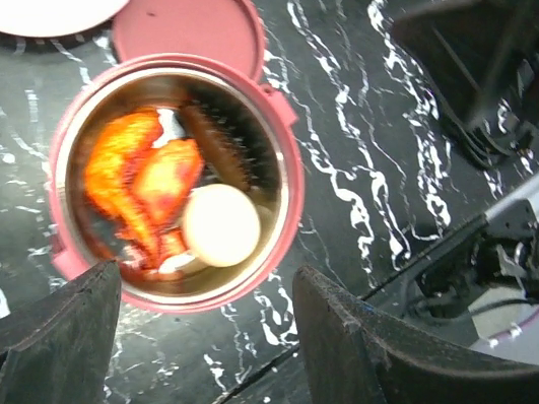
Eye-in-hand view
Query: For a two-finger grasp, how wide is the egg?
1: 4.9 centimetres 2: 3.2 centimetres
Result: 1
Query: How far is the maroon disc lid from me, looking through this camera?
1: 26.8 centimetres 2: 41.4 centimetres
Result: 2
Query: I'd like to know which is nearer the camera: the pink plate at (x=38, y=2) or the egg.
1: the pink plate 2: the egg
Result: 2
